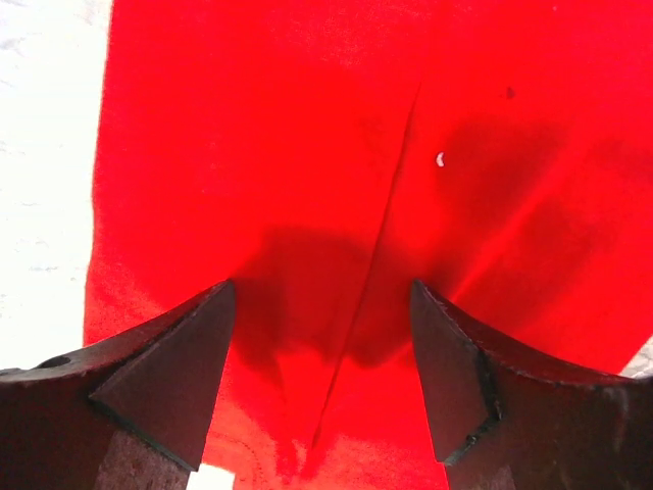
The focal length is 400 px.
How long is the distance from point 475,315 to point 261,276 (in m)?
0.08

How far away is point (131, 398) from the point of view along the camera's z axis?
7.6 centimetres

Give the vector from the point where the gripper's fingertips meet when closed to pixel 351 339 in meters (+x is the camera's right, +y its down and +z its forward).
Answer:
(0.012, 0.018, 0.003)

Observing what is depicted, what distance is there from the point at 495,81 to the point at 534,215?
0.04 m

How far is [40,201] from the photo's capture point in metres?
0.15

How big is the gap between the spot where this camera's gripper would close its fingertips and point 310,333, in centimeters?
1.7

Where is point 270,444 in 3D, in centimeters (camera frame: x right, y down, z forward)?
(-2.8, 8.7, 17.3)

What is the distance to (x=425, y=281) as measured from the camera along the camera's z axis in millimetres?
143

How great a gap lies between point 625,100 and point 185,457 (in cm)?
16.0

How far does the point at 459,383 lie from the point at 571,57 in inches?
3.87

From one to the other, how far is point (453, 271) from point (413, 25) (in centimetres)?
7.9

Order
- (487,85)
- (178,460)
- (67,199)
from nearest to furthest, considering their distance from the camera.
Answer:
(178,460)
(487,85)
(67,199)

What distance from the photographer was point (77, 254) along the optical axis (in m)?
0.15

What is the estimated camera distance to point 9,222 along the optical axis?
150mm

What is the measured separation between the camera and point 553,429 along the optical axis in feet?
0.17

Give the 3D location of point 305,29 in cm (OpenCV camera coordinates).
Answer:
(-0.8, -6.2, 11.6)

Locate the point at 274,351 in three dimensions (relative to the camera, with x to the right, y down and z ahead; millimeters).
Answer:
(-23, 42, 157)

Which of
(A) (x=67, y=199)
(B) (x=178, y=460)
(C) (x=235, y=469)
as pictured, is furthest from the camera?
(C) (x=235, y=469)

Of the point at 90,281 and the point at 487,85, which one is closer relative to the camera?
the point at 487,85

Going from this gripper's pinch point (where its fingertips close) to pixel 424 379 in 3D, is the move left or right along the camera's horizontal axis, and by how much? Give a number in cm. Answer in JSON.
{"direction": "right", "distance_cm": 3.3}

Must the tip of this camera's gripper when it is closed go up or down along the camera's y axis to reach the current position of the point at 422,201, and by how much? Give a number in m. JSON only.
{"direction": "up", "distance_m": 0.032}

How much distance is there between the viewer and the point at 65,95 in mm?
129

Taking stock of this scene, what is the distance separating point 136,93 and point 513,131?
0.12 metres

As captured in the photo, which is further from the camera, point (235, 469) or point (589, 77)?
point (235, 469)

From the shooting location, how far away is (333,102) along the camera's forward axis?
0.408 feet

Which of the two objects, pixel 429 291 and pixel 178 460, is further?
pixel 429 291

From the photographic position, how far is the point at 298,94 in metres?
0.12
